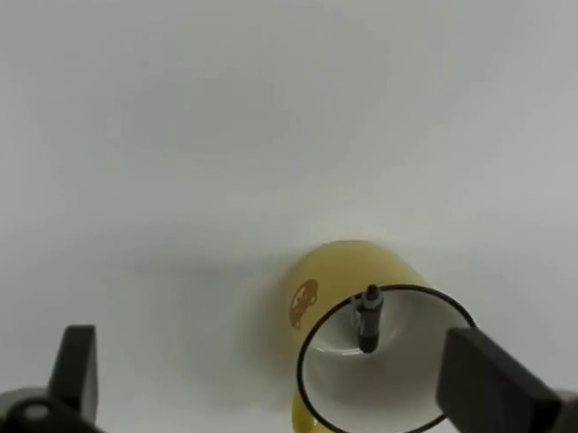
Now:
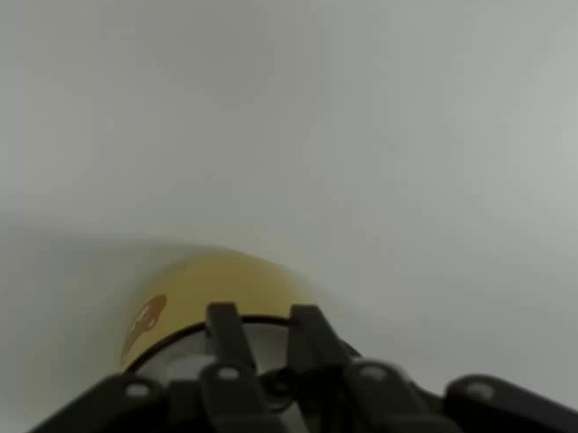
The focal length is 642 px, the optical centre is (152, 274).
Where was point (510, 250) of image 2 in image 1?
[519, 201]
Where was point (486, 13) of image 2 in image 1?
[450, 66]
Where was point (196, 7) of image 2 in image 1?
[263, 127]
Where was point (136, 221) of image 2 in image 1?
[263, 263]
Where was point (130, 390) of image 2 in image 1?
on the gripper
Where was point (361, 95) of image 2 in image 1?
[384, 141]
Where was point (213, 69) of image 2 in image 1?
[284, 158]
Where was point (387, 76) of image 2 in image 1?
[398, 124]
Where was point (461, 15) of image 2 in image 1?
[433, 73]
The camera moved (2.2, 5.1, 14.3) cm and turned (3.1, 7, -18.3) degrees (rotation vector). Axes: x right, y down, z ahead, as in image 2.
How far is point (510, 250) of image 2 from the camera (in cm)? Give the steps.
In image 1: (519, 201)
Lens distortion: small
Without the rotation = (519, 201) rotated by (-3.1, -7, 18.3) degrees = (421, 338)
Parallax in x = 421 - 510 = -89 px
Pixels from centre = 421 - 152 = 269 px
Depth = (focal length * move right - pixels from centre * move ahead) / parallax = (642 * 2.2 - 269 * 14.3) / (-89) = (1412.4 - 3846.7) / (-89) = -2434.3 / (-89) = 27.4 cm
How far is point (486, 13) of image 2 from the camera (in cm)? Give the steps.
In image 1: (450, 66)
Lens distortion: small
Without the rotation = (450, 66) rotated by (-3.1, -7, 18.3) degrees = (398, 198)
Parallax in y = 198 - 13 = 185 px
Pixels from centre = 198 - 274 = -76 px
Depth = (focal length * move down - pixels from centre * move ahead) / parallax = (642 * 5.1 - (-76) * 14.3) / 185 = (3274.2 - (-1086.8)) / 185 = 4361 / 185 = 23.6 cm
